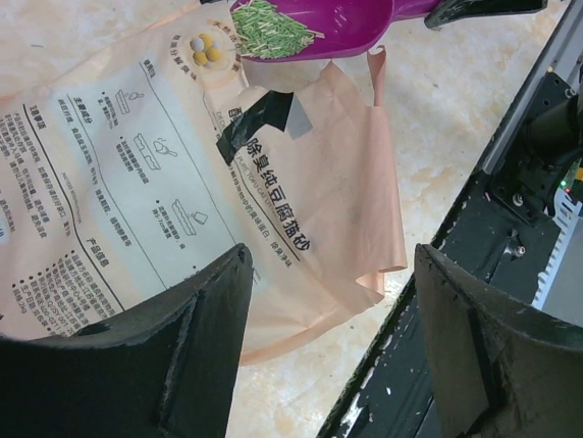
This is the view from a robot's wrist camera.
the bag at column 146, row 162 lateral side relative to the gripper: left
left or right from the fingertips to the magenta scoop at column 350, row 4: right
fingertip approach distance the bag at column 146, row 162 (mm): 86
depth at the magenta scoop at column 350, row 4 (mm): 298
